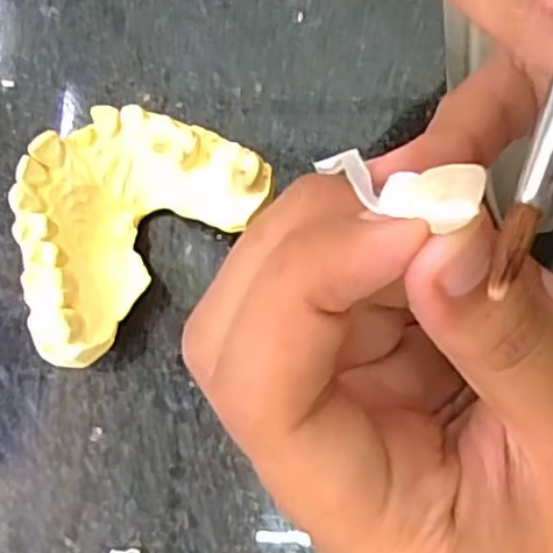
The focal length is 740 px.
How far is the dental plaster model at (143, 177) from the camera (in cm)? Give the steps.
Edges: (36, 351), (256, 152)
Real size ≈ 7.8 cm
Size in pixels = sqrt((256 - 36)^2 + (351 - 152)^2) = 297 px
Depth = focal length * real size / size in pixels = 740 * 7.8 / 297 = 19.4 cm
